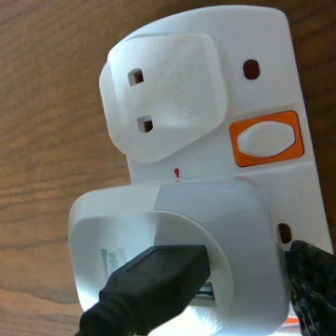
- As the gripper's camera sees it, which way, up or down, to aim at the white socket located at 239,112?
= up
- The white adapter located at 239,224: nearer than 2.6 in to the end effector's fingertips? Reply YES or NO.
= YES
- Lateral offset direction of the white socket located at 239,112 relative to the TCP: left or right?
= right
- Is my hand nearer to the black USB plug located at 155,284 or to the unused outlet located at 169,88?
= black USB plug
- So how far away from us is the white socket located at 239,112 in this picture in inches? Just the number.
= 3.9
